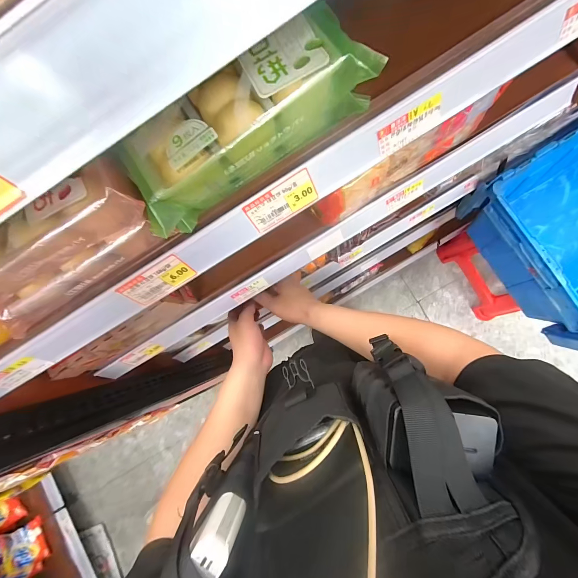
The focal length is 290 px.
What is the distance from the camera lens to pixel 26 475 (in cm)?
39.2

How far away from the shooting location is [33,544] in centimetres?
141.9

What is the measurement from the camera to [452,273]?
132.0cm

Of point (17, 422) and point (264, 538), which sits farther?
point (17, 422)

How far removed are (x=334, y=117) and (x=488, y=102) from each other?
0.267m

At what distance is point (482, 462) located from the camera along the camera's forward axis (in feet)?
0.585

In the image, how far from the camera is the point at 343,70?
0.188 metres

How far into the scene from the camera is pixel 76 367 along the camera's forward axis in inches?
17.39

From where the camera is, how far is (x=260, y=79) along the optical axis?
0.616 feet

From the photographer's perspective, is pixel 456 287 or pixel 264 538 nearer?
pixel 264 538

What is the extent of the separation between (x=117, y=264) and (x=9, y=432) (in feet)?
1.031

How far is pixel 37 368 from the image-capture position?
33.4cm

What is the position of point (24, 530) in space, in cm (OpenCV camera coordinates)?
(-129.7, 119.3, 144.5)

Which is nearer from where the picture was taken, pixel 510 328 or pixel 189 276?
pixel 189 276

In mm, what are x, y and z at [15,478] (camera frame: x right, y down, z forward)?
(-349, 245, 381)

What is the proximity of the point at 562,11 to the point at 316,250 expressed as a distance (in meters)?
0.341

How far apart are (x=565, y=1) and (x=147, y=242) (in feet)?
1.317

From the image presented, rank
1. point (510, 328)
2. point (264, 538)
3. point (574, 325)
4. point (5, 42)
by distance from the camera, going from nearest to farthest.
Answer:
point (5, 42) → point (264, 538) → point (574, 325) → point (510, 328)

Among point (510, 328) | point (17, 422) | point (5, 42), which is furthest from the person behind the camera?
point (510, 328)

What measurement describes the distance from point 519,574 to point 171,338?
1.642ft

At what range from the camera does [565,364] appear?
1191 millimetres

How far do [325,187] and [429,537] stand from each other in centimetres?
27.9

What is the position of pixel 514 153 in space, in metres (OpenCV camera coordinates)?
(0.487, -0.290, 0.606)
